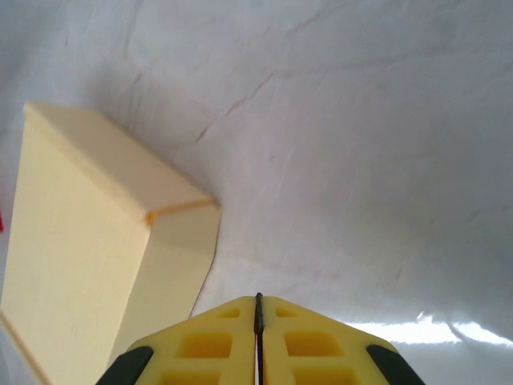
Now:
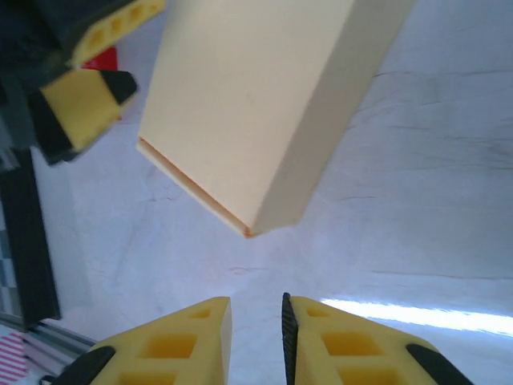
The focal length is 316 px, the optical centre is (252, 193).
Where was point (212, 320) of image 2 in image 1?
on the gripper
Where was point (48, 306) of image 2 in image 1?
out of view
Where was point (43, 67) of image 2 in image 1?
out of view
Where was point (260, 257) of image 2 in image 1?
hidden
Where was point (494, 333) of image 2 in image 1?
out of view
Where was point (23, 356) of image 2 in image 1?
out of view
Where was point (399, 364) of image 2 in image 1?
on the gripper
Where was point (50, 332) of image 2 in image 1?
out of view
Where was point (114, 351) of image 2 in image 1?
on the gripper
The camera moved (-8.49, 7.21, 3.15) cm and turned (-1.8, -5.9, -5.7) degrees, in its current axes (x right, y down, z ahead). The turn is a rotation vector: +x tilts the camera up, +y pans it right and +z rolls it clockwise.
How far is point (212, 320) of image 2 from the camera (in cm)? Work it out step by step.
In image 1: it moves with the camera, so can't triangulate
Depth ≈ 7.3 cm
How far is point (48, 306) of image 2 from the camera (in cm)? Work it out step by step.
In image 1: out of view, so can't triangulate
Depth ≈ 43.0 cm
